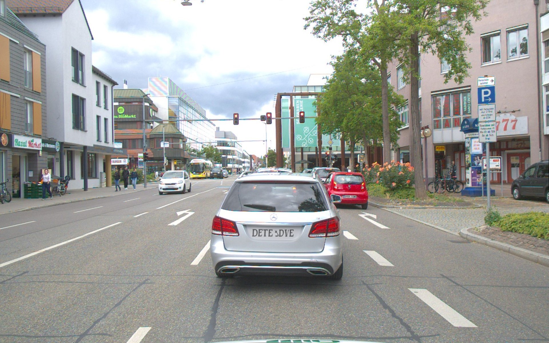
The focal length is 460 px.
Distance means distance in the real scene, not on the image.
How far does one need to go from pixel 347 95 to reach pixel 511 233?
24568 millimetres

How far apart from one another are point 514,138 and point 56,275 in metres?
34.8

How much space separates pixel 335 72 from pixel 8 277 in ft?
110

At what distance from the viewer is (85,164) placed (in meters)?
35.7

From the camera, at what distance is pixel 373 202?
20.8 m

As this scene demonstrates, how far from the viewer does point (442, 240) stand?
408 inches

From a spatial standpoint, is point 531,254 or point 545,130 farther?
point 545,130

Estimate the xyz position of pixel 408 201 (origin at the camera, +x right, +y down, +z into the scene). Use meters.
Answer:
(5.39, 1.28, 19.17)

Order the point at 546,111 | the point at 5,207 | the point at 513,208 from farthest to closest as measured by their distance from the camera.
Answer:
the point at 546,111 > the point at 5,207 > the point at 513,208

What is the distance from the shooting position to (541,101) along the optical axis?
31562 mm

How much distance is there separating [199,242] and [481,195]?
65.1ft

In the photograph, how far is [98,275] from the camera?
264 inches

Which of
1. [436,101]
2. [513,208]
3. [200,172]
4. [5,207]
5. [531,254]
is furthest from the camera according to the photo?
[200,172]

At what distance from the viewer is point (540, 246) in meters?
8.68

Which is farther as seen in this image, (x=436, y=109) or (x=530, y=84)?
(x=436, y=109)

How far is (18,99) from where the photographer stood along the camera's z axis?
25140 millimetres

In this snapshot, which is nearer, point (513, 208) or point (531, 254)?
point (531, 254)

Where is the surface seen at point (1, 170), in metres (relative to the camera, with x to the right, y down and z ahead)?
(-14.44, 0.09, 24.01)

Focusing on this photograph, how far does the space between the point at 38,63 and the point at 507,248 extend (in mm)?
27152

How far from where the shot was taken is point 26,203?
22.9 metres

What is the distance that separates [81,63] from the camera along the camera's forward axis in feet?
114

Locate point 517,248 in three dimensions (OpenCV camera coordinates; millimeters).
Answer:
(4596, 1473, 8913)

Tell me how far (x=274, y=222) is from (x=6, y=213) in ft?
54.8
